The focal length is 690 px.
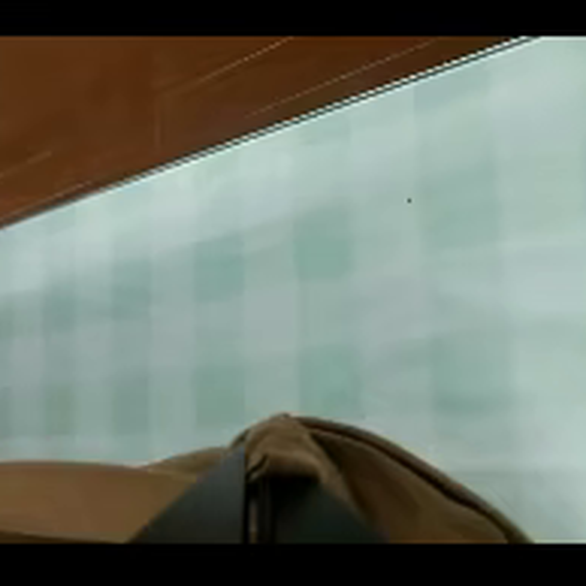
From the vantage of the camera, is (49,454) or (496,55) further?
(49,454)

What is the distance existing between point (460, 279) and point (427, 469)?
3.70 inches

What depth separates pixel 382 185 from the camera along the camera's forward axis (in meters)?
0.38

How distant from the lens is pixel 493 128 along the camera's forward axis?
1.142 feet

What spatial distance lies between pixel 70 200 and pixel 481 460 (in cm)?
35.8

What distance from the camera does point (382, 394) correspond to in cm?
36.2

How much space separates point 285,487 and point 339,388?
0.725ft

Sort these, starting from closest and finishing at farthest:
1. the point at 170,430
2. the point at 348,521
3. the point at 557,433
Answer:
the point at 348,521, the point at 557,433, the point at 170,430

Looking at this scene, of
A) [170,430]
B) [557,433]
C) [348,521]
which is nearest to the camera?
[348,521]

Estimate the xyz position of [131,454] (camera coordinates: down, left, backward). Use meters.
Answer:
(0.108, 0.108, -0.454)

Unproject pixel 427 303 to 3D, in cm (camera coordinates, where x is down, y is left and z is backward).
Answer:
(0.6, -6.8, -35.4)

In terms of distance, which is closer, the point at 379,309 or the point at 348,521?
the point at 348,521

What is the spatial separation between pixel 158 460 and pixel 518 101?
0.29 metres

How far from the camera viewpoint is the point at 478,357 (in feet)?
1.10

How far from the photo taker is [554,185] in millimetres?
328

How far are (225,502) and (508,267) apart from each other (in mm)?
227

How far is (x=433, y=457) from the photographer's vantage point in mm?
340

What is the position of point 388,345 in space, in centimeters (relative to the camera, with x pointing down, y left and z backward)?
(2.8, -4.9, -36.4)

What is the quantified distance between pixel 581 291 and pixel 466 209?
0.07m

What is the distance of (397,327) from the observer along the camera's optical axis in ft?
1.19

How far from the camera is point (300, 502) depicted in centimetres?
14.8

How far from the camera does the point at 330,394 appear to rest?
0.38 m
